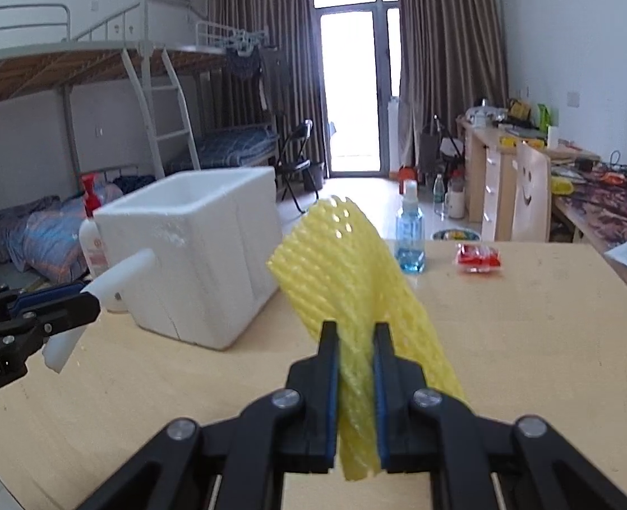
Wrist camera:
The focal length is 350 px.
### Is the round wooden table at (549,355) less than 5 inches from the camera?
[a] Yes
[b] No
[b] No

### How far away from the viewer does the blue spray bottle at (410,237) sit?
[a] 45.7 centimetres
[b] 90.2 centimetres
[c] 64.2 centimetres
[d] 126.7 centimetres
[a] 45.7 centimetres

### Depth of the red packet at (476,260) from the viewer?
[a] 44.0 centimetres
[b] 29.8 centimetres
[a] 44.0 centimetres

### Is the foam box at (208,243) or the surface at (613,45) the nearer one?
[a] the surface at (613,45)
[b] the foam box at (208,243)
[b] the foam box at (208,243)

